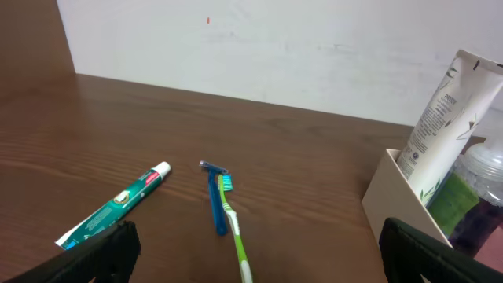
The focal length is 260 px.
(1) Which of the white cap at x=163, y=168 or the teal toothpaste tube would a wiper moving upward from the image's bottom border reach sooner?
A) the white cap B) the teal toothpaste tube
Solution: B
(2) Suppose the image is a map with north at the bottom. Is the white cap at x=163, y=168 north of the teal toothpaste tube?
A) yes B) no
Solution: B
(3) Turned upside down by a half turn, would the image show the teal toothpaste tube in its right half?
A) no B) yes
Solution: B
